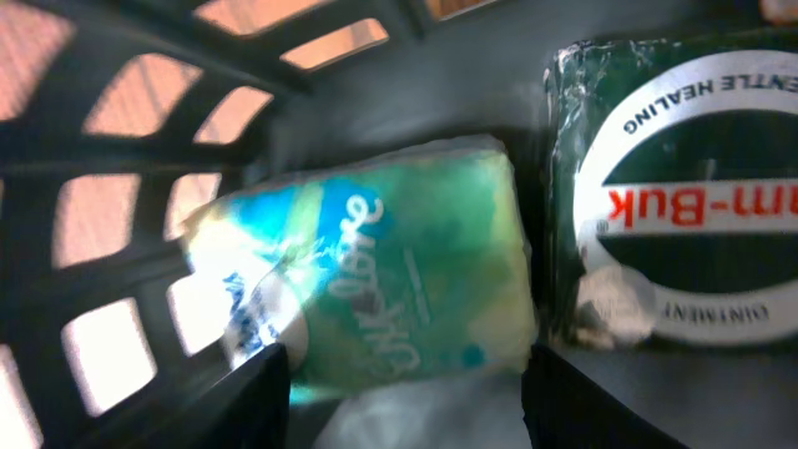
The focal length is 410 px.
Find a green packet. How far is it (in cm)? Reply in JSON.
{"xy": [364, 257], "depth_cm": 8.8}
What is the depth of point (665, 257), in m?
0.080
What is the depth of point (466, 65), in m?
0.098
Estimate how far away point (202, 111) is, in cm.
8.3
